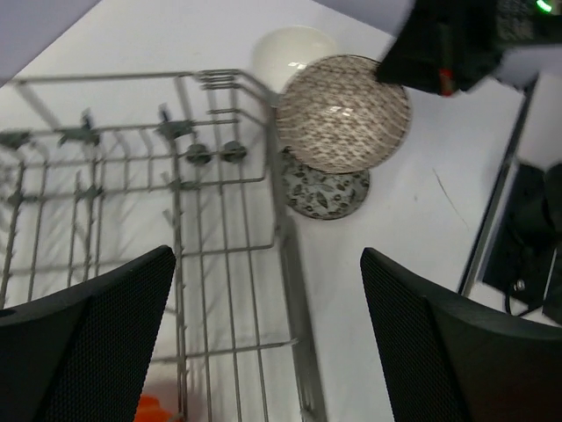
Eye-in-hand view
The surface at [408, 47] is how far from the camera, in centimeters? 26.3 cm
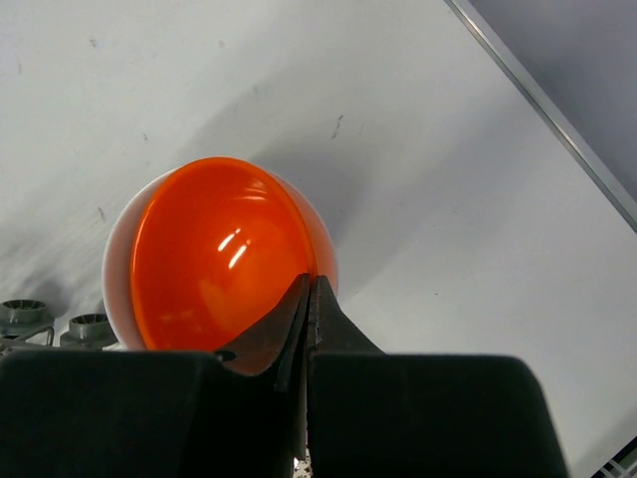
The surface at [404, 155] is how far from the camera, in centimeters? 28.8 cm
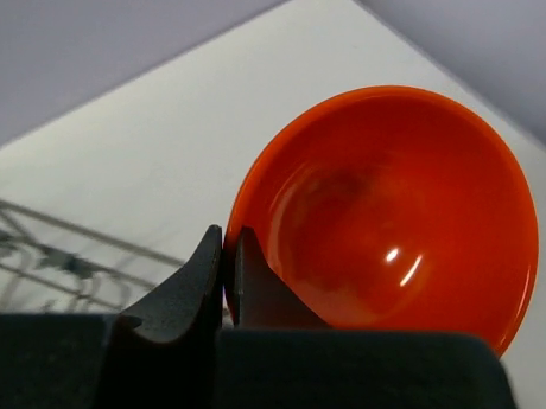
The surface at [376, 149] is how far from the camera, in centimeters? 17.8 cm
